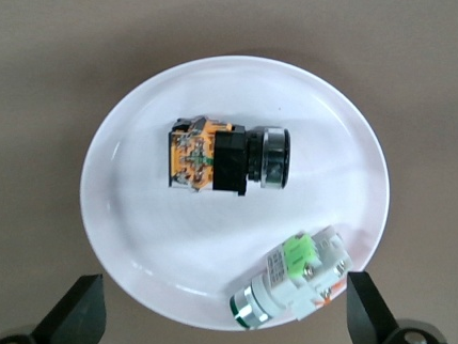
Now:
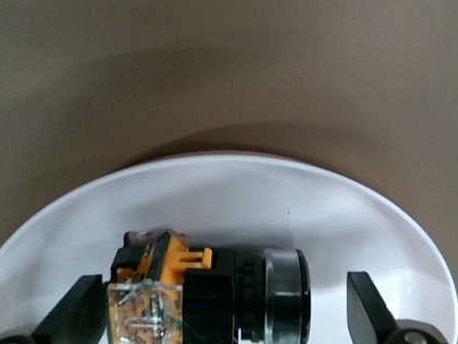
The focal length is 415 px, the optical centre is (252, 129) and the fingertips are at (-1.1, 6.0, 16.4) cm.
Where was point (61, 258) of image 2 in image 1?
[138, 135]
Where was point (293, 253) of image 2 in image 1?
[281, 131]
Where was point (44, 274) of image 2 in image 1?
[126, 147]
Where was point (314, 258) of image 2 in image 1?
[295, 140]
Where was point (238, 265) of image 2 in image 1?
[247, 136]
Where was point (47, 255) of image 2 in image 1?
[130, 132]
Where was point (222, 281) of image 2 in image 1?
[238, 136]
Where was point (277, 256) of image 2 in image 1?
[271, 132]
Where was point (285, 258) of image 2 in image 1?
[276, 133]
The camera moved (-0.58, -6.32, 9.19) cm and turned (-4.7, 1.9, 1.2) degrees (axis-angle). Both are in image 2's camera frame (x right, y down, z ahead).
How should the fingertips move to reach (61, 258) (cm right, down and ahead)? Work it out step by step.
Same point in image 1: (138, 135)
Lens distortion: small
Without the rotation = (138, 135) rotated by (4.7, -1.9, -1.2) degrees = (123, 103)
Shift in y = 103 - 258 = -155 px
Pixels from centre = 103 - 129 = -26 px
Depth = (focal length × move down - pixels from centre × move ahead) / shift = (415 × (-6.32) - (-26) × 9.19) / (-155) = (-2622.8 - (-238.94)) / (-155) = -2383.86 / (-155) = 15.4 cm
Right of the camera = (x - centre x) × depth / focal length = (61 - 252) × 15.4 / 415 = -7.1 cm
Down from the camera = (y - centre y) × depth / focal length = (258 - 129) × 15.4 / 415 = 4.8 cm
Offset = (right, down, depth) - fingertips = (-7.1, 4.8, 15.4) - (-1.1, 6.0, 16.4) = (-6.0, -1.2, -1.0) cm
Between the fingers? no
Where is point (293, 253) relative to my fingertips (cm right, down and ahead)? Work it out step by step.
Same point in image 1: (281, 131)
Lens distortion: small
Without the rotation = (281, 131) rotated by (4.7, -1.9, -1.2) degrees = (267, 96)
Shift in y = 96 - 253 = -157 px
Pixels from centre = 96 - 129 = -33 px
Depth = (focal length × move down - pixels from centre × move ahead) / shift = (415 × (-6.32) - (-33) × 9.19) / (-157) = (-2622.8 - (-303.27)) / (-157) = -2319.53 / (-157) = 14.8 cm
Right of the camera = (x - centre x) × depth / focal length = (293 - 252) × 14.8 / 415 = 1.5 cm
Down from the camera = (y - centre y) × depth / focal length = (253 - 129) × 14.8 / 415 = 4.4 cm
Offset = (right, down, depth) - fingertips = (1.5, 4.4, 14.8) - (-1.1, 6.0, 16.4) = (2.6, -1.6, -1.6) cm
Between the fingers? maybe
